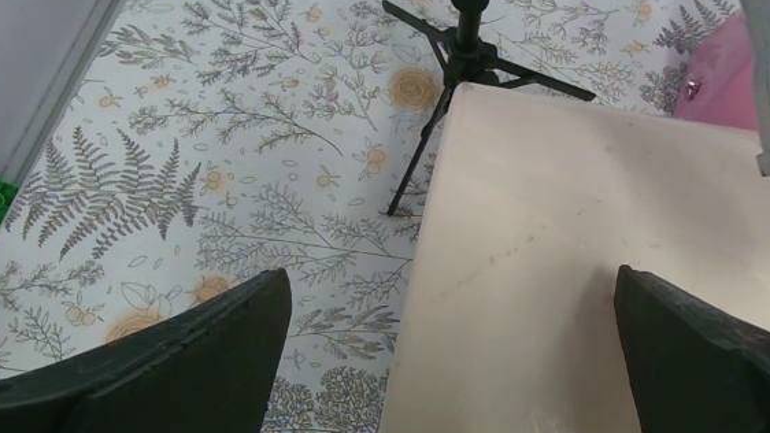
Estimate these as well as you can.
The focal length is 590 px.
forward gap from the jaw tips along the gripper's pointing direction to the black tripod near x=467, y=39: 24.9 centimetres.
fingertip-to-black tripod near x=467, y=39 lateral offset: 0.8 centimetres right.
